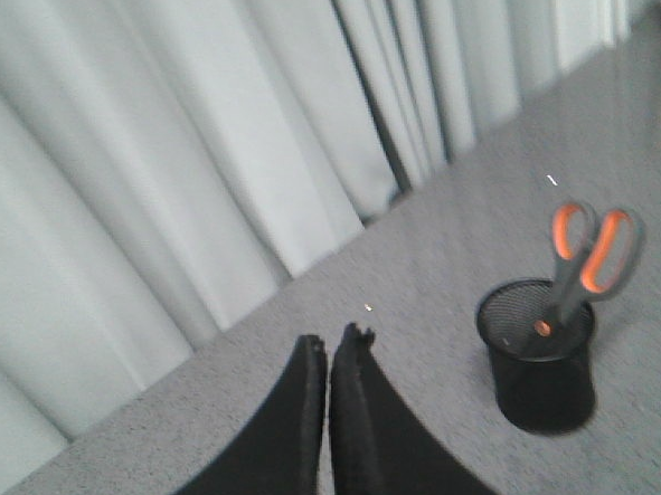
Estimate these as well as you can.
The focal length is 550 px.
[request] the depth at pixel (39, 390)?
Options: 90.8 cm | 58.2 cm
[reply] 58.2 cm
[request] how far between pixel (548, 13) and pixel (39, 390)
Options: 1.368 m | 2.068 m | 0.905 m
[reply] 0.905 m
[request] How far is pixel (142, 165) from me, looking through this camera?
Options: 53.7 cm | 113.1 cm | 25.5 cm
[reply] 53.7 cm
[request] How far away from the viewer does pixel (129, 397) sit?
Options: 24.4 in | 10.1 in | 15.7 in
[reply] 24.4 in
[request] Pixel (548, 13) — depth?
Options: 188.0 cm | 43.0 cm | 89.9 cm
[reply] 89.9 cm
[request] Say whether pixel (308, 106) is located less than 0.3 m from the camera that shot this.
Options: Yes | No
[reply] No
